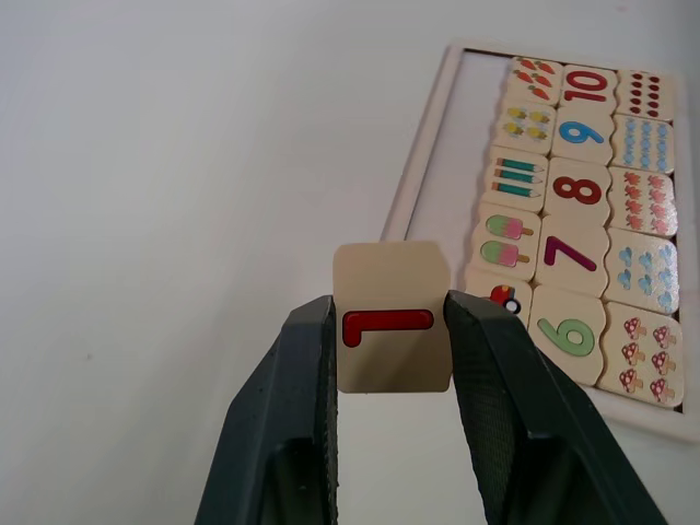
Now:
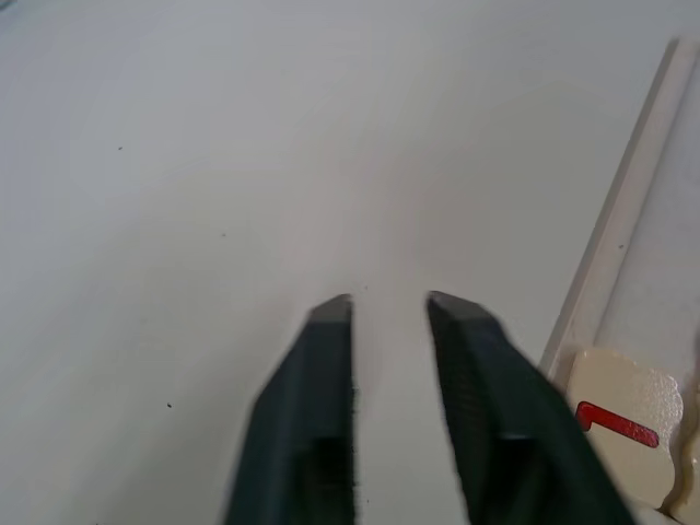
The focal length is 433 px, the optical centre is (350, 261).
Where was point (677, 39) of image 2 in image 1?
[450, 45]
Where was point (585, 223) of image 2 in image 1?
[390, 178]
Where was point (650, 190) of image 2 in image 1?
[432, 151]
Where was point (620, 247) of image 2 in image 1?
[413, 191]
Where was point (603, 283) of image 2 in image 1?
[403, 216]
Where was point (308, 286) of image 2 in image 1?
[189, 251]
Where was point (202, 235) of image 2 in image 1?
[95, 229]
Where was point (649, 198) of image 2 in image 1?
[431, 156]
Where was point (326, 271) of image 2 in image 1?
[202, 239]
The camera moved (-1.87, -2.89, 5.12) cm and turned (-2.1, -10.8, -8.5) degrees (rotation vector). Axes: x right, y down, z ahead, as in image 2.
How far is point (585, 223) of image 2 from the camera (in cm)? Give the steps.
In image 1: (390, 178)
Lens distortion: small
Corrected for the turn = (390, 178) rotated by (2.1, 10.8, 8.5) degrees = (489, 171)
Disparity in x = 489 - 585 = -96 px
Pixels from centre = 489 - 350 = 139 px
Depth = (focal length * move right - pixels from centre * move ahead) / disparity = (433 * (-1.87) - 139 * 5.12) / (-96) = (-809.71 - 711.68) / (-96) = -1521.39 / (-96) = 15.8 cm
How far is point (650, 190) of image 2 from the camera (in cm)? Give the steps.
In image 1: (432, 151)
Lens distortion: small
Corrected for the turn = (432, 151) rotated by (2.1, 10.8, 8.5) degrees = (540, 147)
Disparity in x = 540 - 650 = -110 px
Pixels from centre = 540 - 350 = 190 px
Depth = (focal length * move right - pixels from centre * move ahead) / disparity = (433 * (-1.87) - 190 * 5.12) / (-110) = (-809.71 - 972.8) / (-110) = -1782.51 / (-110) = 16.2 cm
